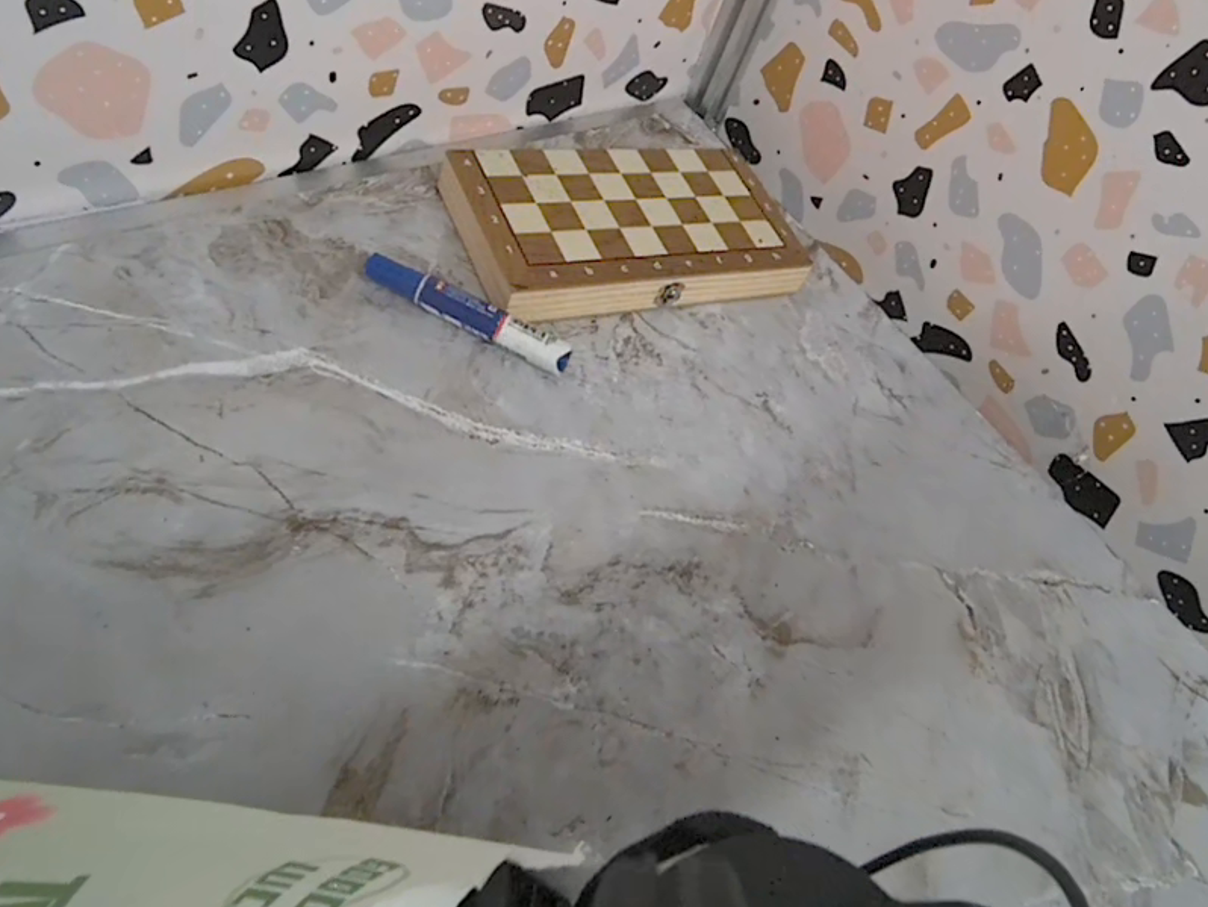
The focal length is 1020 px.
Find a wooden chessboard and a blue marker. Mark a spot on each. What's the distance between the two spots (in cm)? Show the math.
Wooden chessboard: pixel (586, 230), depth ≈ 65.8 cm
Blue marker: pixel (454, 306), depth ≈ 59.5 cm
Difference across the image ≈ 8.5 cm
Depth difference = 65.8 - 59.5 = 6.3 cm
Straight-line distance = √(difference across the image² + depth difference²) = √(8.5² + 6.3²) = 10.6 cm
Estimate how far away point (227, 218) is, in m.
0.592
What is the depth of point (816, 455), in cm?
65.1
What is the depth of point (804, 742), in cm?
51.6
